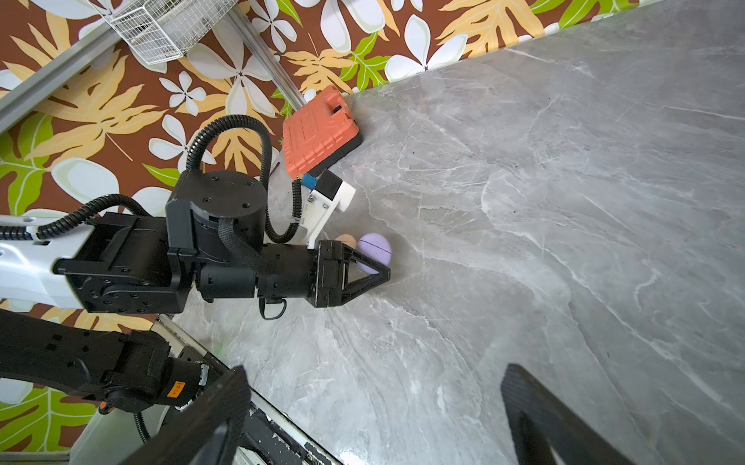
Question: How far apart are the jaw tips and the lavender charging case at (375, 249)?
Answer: 23.9cm

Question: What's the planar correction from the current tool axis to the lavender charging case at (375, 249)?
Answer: 0.3cm to the right, 8.0cm down

